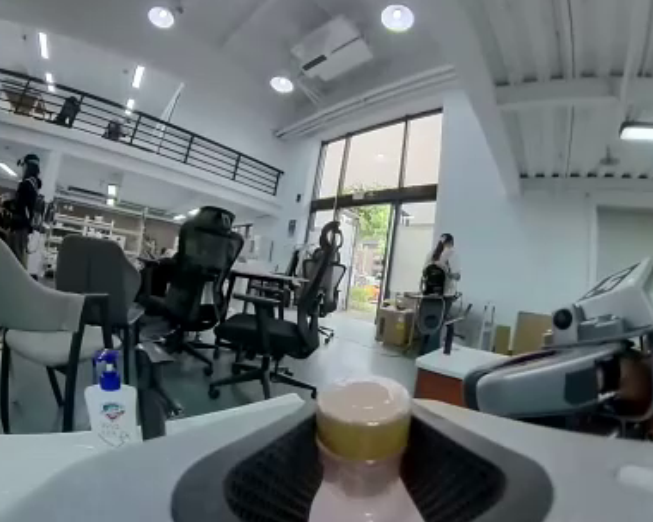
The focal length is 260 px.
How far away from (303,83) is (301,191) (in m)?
2.677

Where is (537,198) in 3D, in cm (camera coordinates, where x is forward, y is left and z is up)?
(300.5, -300.1, 96.5)

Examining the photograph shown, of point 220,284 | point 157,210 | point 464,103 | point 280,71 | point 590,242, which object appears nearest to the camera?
point 220,284

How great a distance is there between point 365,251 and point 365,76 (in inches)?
155.60

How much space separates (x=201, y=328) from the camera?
1723 millimetres

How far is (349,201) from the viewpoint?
598.6cm

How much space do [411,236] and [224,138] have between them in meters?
5.070

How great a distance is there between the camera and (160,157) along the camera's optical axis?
4.897m

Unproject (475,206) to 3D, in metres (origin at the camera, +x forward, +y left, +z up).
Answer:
(3.642, -2.305, 0.884)

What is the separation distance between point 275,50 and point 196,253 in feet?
18.441

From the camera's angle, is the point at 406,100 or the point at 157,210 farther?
the point at 157,210

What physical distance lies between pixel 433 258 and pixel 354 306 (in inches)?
110.37

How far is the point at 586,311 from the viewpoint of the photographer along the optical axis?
13.2 centimetres

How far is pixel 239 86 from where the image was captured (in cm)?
602.4

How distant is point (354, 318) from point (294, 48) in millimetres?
5841

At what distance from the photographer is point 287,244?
6.958 m

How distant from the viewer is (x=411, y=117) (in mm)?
5105

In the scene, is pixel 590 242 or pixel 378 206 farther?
pixel 378 206

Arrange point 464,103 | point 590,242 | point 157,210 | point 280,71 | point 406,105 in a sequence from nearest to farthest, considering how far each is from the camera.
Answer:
point 590,242 < point 464,103 < point 406,105 < point 280,71 < point 157,210

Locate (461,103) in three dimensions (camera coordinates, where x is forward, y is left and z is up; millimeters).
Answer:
(3978, -2369, 2927)

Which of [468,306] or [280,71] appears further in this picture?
[280,71]

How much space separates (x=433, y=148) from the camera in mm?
4639

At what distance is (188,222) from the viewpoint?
1545mm
